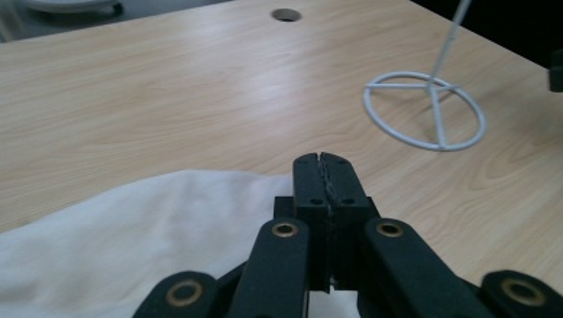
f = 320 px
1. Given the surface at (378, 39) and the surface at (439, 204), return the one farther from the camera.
the surface at (378, 39)
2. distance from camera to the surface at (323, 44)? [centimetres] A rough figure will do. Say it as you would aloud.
forty-five centimetres
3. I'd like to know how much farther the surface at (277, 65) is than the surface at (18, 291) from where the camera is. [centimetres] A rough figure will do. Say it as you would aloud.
twenty centimetres
